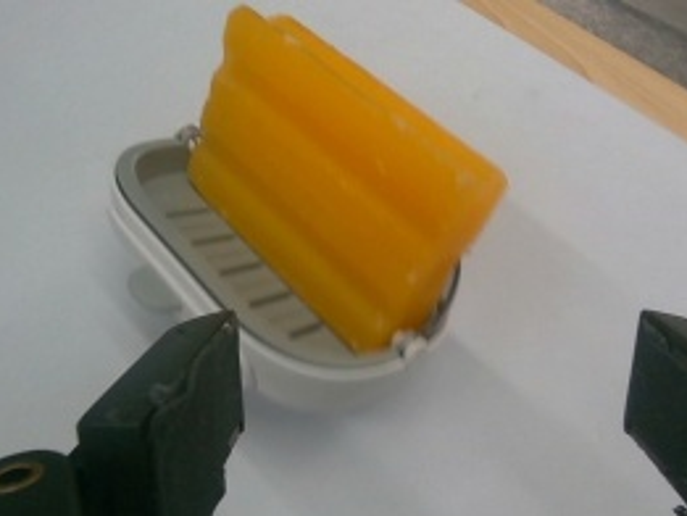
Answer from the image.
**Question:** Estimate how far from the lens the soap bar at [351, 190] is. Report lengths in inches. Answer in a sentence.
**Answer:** The soap bar at [351, 190] lies at roughly 7.2 in from the camera.

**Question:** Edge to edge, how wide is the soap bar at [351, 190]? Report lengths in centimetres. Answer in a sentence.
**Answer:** To fit around the soap bar at [351, 190], the fingers should spread 6.9 cm.

